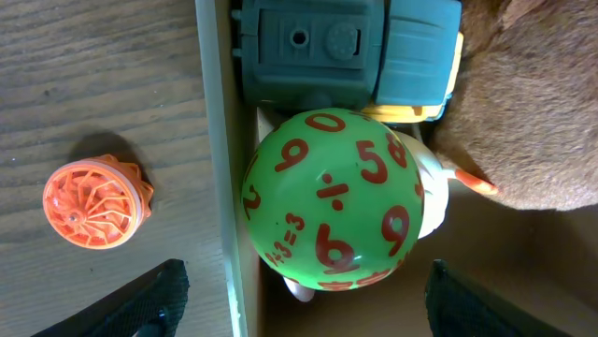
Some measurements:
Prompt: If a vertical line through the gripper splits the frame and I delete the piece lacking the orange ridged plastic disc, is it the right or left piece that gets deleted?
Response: Right.

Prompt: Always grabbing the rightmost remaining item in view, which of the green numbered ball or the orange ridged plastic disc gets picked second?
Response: The orange ridged plastic disc.

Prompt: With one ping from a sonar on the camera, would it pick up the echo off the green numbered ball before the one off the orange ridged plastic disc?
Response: Yes.

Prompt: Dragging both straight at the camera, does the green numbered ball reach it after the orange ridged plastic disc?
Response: No.

